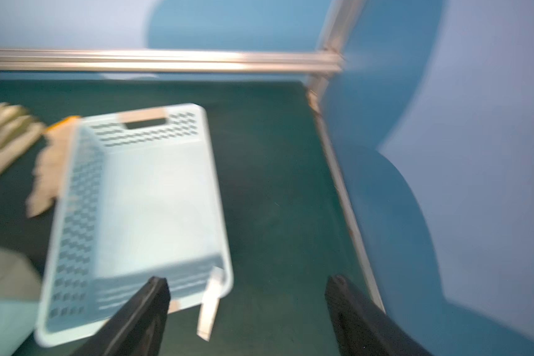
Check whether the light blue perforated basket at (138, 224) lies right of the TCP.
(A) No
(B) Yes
(A)
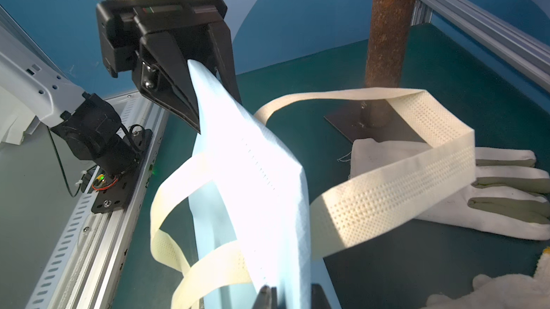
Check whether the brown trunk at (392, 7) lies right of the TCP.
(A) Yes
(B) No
(A)
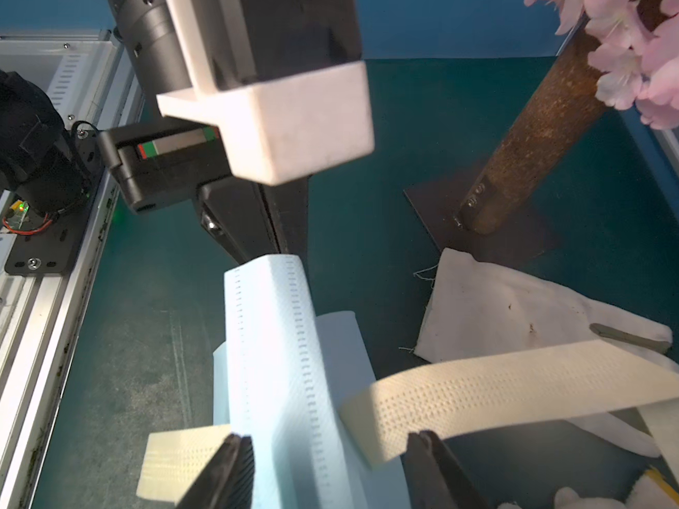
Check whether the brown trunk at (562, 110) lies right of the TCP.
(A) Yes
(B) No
(A)
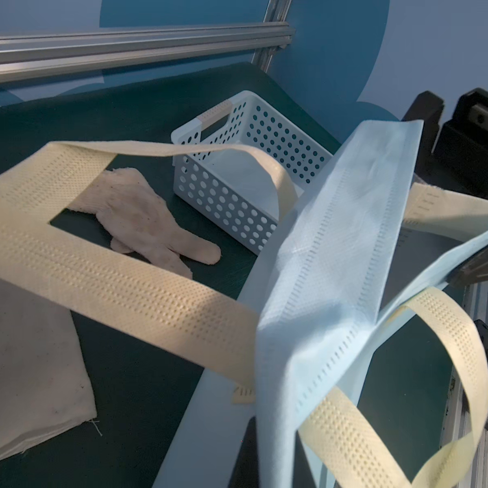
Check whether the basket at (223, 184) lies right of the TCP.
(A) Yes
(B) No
(B)
